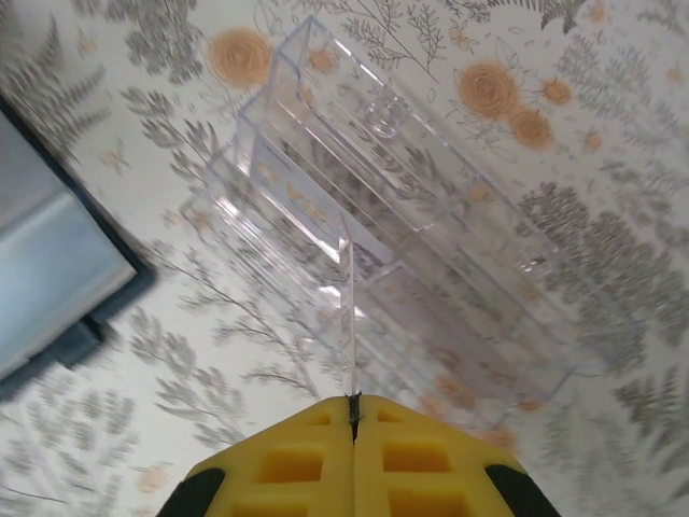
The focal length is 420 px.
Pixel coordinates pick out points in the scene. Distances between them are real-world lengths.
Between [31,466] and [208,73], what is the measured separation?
0.246 meters

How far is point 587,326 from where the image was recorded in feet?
0.946

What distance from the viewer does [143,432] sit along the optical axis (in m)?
0.233

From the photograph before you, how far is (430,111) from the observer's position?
29.1 cm

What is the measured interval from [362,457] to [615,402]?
29.2cm

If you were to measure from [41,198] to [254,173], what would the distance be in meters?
0.117

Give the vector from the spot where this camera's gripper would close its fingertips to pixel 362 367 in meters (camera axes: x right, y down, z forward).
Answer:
(0.008, 0.032, 0.165)

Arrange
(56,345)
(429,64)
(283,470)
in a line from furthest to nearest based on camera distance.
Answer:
(429,64) > (56,345) > (283,470)

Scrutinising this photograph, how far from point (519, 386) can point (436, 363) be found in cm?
5.9

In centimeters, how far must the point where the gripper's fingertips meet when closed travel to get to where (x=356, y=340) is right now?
16.8

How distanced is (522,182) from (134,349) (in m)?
0.273

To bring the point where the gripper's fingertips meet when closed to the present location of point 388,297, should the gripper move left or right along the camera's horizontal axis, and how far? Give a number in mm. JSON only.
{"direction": "right", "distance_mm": 24}

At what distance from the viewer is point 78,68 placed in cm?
25.4

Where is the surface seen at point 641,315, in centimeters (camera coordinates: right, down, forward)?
(21.0, 4.1, 29.7)

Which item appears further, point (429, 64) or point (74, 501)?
point (429, 64)

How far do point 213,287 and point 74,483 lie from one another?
0.414ft

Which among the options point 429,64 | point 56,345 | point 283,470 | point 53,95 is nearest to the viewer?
point 283,470

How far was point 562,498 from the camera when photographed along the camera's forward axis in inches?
10.59

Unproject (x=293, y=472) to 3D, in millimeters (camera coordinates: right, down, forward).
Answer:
(-9, 37, 71)

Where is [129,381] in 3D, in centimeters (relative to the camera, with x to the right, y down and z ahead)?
(-12.3, 7.0, 23.5)

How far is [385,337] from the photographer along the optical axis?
263 mm

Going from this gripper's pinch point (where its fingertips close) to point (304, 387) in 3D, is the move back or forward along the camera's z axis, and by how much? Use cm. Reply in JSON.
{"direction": "forward", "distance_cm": 15.8}

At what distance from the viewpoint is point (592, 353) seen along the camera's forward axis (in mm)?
286

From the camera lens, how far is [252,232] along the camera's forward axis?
0.847 feet

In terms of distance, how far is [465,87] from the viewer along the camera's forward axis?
0.978 ft

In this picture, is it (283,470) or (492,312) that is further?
(492,312)

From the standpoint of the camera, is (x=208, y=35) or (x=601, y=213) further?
(x=601, y=213)
